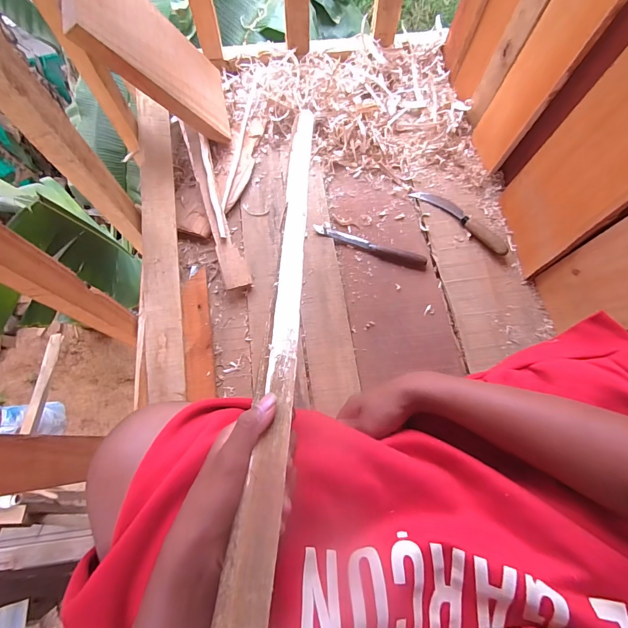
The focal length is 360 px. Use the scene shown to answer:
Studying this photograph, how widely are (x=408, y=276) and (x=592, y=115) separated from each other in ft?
1.120

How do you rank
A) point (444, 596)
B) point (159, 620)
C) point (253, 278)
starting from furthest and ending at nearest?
point (253, 278)
point (444, 596)
point (159, 620)

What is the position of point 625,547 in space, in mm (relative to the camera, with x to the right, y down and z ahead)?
(278, 205, 350)

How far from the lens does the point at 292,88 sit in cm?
73.7

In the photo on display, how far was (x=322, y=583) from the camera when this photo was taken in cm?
35.8

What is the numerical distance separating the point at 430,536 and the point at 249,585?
0.202 metres

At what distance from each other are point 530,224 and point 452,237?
127 millimetres

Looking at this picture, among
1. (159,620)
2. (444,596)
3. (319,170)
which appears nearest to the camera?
(159,620)

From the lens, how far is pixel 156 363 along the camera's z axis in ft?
1.815

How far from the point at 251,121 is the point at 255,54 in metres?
0.191

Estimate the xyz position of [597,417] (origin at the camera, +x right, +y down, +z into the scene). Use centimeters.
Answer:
(27.8, 9.8, 37.1)

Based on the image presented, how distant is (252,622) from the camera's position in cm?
25.3

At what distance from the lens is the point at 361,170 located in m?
0.727

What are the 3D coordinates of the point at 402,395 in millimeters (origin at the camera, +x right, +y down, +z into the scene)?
(106, 95, 444)

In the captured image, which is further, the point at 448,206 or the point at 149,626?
the point at 448,206

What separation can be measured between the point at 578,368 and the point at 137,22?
2.726 feet

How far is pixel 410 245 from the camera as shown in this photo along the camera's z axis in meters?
0.684

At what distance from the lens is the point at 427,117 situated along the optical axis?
2.456 feet

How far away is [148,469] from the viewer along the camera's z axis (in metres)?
0.343

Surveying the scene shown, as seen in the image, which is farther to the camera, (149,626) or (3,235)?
(3,235)

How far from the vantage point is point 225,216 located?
0.676m

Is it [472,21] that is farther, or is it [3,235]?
[472,21]

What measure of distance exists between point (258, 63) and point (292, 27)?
0.105 metres
